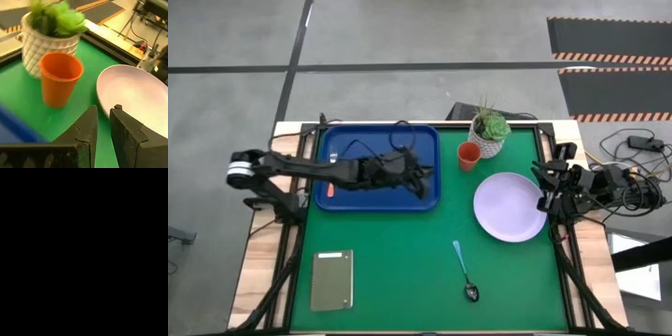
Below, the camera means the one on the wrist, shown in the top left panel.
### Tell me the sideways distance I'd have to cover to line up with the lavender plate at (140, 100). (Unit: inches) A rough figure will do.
right by 5

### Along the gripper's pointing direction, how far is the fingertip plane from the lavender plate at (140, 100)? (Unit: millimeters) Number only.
301

